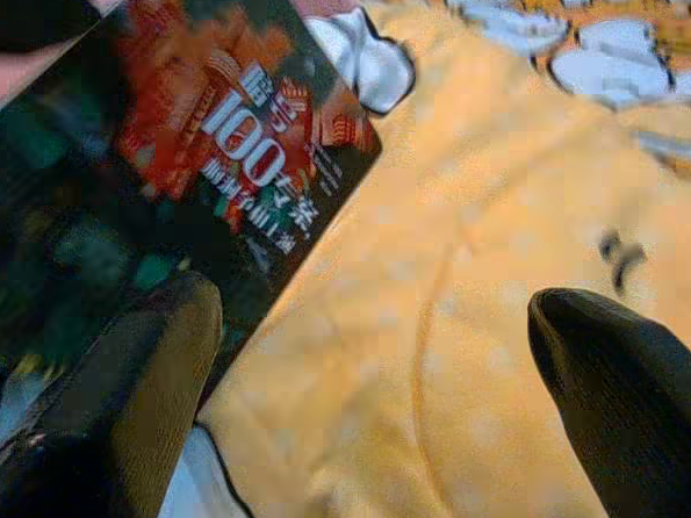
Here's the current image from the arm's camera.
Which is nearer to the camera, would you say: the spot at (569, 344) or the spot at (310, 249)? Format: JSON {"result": "spot at (569, 344)"}
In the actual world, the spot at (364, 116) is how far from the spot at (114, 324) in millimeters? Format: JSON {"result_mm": 276}
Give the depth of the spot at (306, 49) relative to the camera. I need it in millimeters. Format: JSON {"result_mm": 274}
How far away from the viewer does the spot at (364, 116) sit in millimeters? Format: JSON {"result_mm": 322}
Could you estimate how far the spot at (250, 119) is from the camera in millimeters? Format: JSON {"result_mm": 255}
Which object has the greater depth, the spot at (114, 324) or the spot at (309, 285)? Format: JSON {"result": "spot at (309, 285)"}
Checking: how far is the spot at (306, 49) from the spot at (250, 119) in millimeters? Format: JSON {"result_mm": 59}
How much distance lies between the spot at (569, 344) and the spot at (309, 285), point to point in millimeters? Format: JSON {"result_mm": 189}
